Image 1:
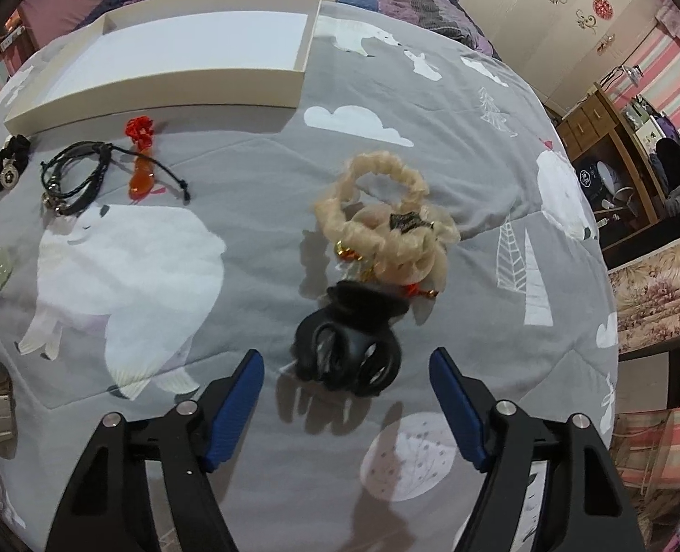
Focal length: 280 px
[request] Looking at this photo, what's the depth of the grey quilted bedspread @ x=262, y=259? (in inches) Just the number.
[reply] 5.6
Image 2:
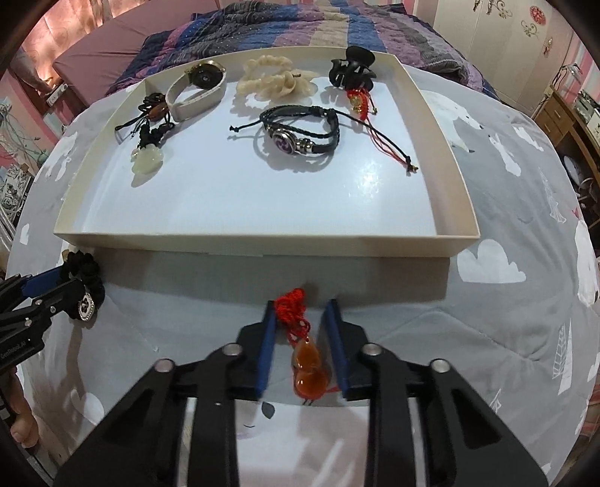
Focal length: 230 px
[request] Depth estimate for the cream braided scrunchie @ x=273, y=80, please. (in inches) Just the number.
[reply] 6.6
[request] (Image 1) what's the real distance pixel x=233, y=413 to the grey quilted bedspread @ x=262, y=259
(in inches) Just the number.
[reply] 3.3
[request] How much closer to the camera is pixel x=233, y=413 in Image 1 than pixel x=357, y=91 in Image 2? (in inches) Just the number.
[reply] 4.1
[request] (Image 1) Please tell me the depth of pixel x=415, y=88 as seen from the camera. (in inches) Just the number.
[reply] 8.5
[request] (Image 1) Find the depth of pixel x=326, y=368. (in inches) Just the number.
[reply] 4.4
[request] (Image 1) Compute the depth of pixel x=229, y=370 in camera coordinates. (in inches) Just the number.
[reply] 4.9
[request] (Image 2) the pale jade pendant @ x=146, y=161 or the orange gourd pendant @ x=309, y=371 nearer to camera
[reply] orange gourd pendant
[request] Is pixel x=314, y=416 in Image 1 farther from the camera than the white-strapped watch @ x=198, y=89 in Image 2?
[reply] no
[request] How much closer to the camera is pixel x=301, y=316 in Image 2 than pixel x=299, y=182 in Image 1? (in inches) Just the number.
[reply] 1.6
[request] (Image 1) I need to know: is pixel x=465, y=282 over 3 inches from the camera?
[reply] yes
